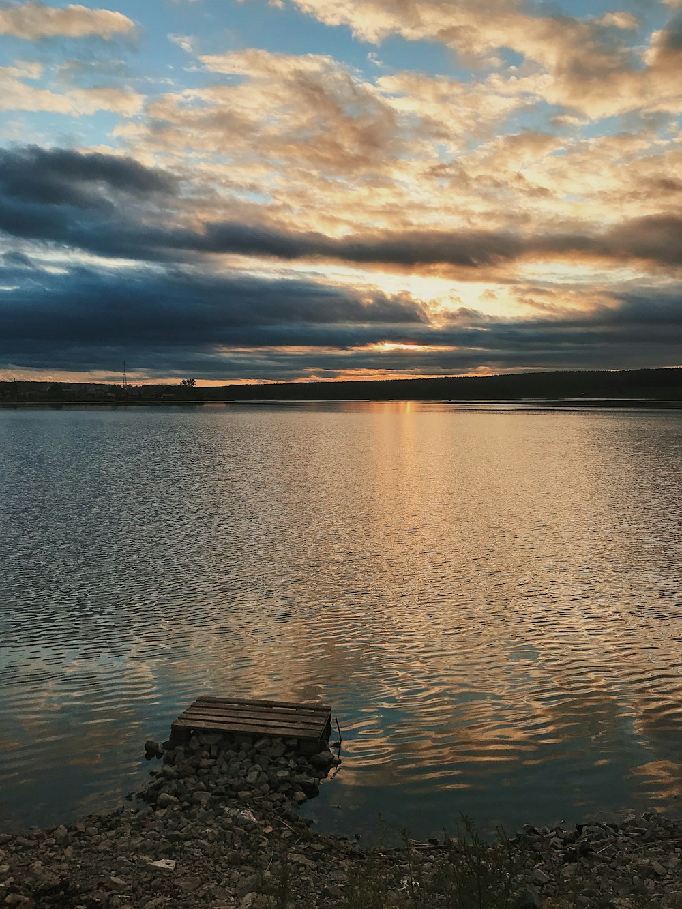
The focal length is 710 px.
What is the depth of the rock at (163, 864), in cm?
821.9
